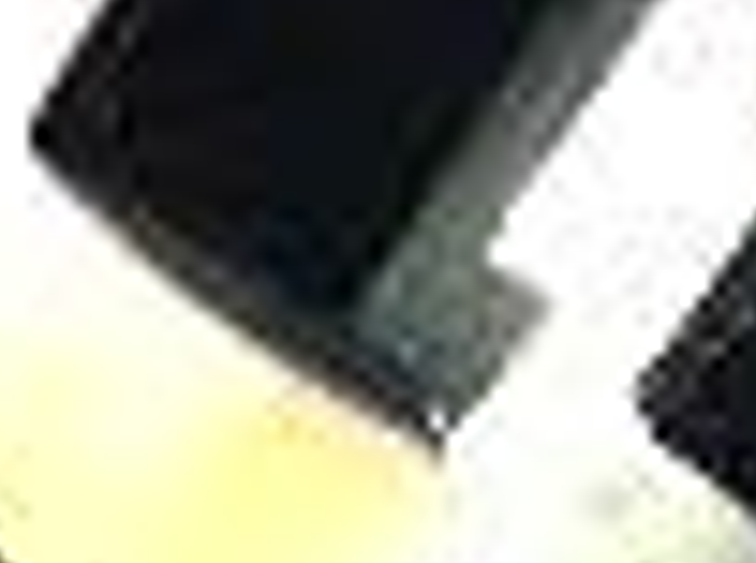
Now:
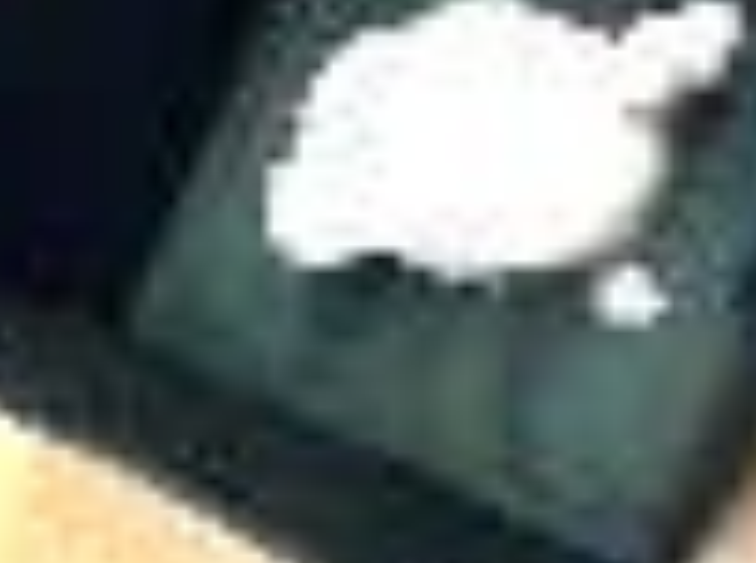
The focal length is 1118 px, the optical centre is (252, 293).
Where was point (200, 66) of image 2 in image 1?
[484, 68]
